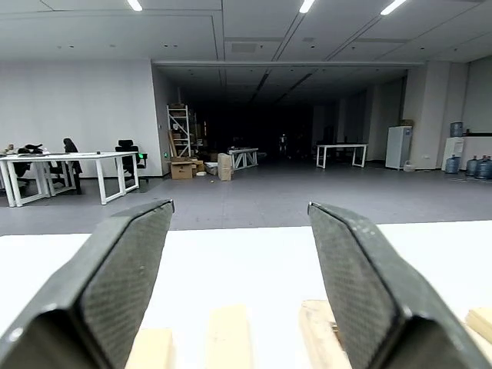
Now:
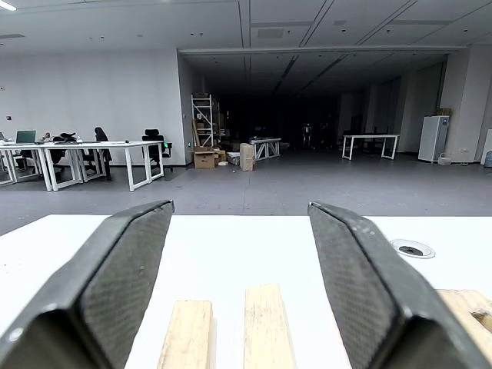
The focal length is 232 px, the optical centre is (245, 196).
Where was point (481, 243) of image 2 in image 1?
[438, 249]
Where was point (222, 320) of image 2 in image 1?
[185, 347]
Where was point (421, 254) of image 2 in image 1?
hidden
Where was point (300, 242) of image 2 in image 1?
[269, 256]
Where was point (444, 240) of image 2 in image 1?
[404, 248]
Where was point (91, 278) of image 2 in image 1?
on the gripper
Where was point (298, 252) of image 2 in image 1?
[267, 267]
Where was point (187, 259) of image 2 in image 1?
hidden
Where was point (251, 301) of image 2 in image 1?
[214, 325]
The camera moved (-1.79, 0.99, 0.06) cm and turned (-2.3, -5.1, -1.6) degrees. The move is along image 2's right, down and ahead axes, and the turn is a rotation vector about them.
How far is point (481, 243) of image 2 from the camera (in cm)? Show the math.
Same point in image 1: (438, 249)
Lens distortion: small
With the camera's turn undone = (438, 249) rotated by (2.3, 5.1, 1.6) degrees = (472, 249)
Shift in x = 472 - 481 = -9 px, too small to triangulate
Estimated depth ≈ 36.1 cm
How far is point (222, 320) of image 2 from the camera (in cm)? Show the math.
Same point in image 1: (185, 347)
Lens distortion: small
With the camera's turn undone = (185, 347) rotated by (2.3, 5.1, 1.6) degrees = (204, 330)
Shift in x = 204 - 222 = -18 px
Pixels from centre = 204 - 245 = -41 px
Depth = (focal length · move right - pixels from centre · move ahead) / shift = (232 · (-1.79) - (-41) · 0.06) / (-18) = (-415.28 - (-2.46)) / (-18) = -412.82 / (-18) = 22.9 cm
